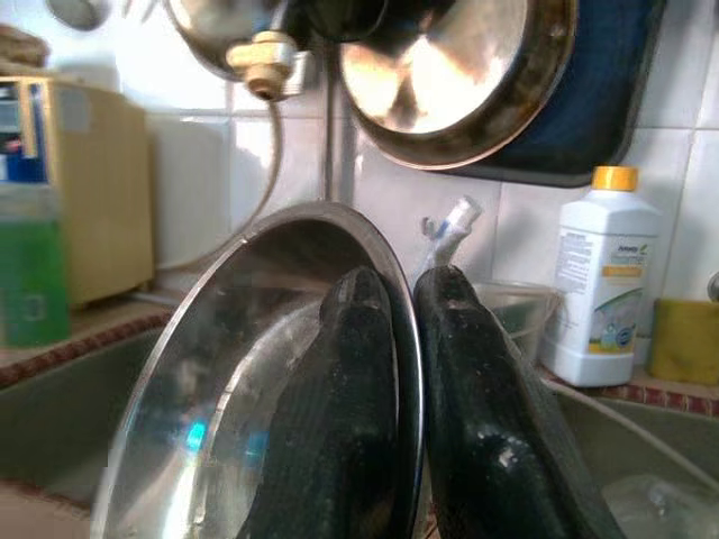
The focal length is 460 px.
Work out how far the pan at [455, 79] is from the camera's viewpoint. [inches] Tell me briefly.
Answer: The pan at [455, 79] is at a depth of 17.9 inches.
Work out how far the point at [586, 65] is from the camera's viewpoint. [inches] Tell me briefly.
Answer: The point at [586, 65] is at a depth of 17.4 inches.
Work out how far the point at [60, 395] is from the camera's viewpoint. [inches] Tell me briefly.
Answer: The point at [60, 395] is at a depth of 18.2 inches.
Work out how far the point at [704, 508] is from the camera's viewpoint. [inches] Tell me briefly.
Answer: The point at [704, 508] is at a depth of 15.9 inches.
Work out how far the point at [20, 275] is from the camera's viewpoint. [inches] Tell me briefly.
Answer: The point at [20, 275] is at a depth of 17.9 inches.
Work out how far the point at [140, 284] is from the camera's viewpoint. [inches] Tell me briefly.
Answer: The point at [140, 284] is at a depth of 26.4 inches.
